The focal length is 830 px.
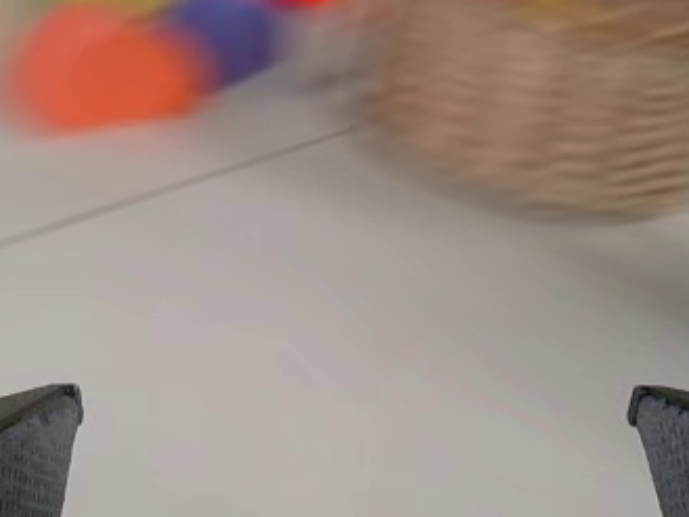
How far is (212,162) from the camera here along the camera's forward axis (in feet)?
1.261

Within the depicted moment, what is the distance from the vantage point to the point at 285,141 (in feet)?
1.364

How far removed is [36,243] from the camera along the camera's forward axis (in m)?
0.300

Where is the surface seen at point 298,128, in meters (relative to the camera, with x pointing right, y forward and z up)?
(-0.024, 0.432, 0.065)

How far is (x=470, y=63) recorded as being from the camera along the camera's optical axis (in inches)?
16.16

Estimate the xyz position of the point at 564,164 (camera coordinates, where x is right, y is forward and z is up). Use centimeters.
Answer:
(10.2, 40.3, 4.3)

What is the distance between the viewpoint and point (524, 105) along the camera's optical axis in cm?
40.1

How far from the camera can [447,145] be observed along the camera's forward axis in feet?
1.392

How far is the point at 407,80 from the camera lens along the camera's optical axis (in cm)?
43.4

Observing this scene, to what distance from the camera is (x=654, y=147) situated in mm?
401

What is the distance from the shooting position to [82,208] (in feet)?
1.084
